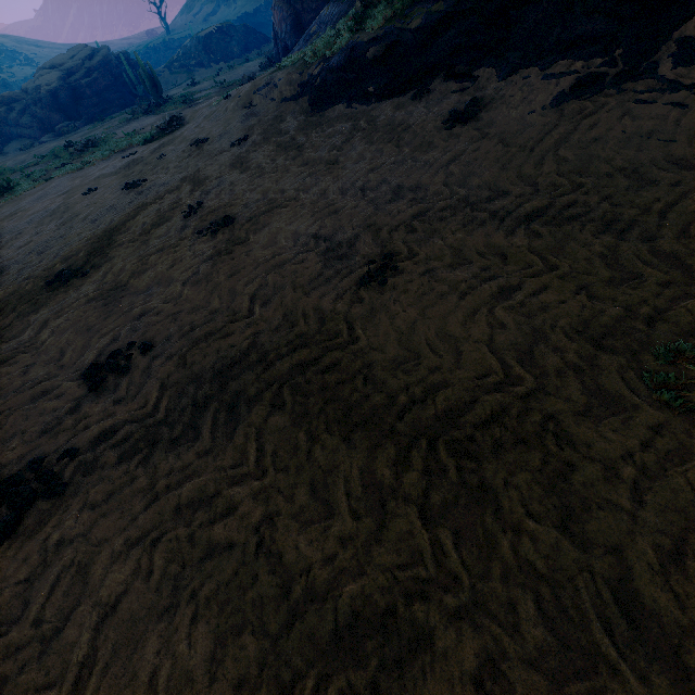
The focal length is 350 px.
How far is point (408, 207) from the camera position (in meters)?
4.82

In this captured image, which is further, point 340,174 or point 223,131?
point 223,131

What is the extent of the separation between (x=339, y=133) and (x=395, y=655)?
895 centimetres

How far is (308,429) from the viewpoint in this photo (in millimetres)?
2717

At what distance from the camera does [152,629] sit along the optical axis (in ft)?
6.45

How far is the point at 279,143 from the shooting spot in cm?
873

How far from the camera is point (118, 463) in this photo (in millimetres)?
2928

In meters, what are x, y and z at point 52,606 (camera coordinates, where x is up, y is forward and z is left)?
(-1.60, 2.14, 1.82)

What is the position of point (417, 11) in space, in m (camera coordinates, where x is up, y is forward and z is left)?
(7.79, 8.05, -1.62)

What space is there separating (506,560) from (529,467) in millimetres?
551

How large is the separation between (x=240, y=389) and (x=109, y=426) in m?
1.31

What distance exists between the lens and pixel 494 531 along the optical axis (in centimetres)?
192

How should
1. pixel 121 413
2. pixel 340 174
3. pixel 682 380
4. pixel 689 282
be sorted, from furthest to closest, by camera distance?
pixel 340 174
pixel 121 413
pixel 689 282
pixel 682 380

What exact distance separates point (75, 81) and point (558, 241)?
43079mm

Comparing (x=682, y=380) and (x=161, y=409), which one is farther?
(x=161, y=409)

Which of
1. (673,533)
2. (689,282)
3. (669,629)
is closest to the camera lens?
(669,629)

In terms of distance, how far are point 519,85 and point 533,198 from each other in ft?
9.54

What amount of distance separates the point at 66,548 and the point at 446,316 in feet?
11.2

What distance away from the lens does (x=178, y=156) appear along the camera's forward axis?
10711 millimetres

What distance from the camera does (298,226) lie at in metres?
5.34

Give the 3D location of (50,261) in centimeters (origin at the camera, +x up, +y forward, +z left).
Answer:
(179, 721, 616)

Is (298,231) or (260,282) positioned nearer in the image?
(260,282)

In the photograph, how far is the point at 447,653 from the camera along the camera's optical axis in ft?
5.32
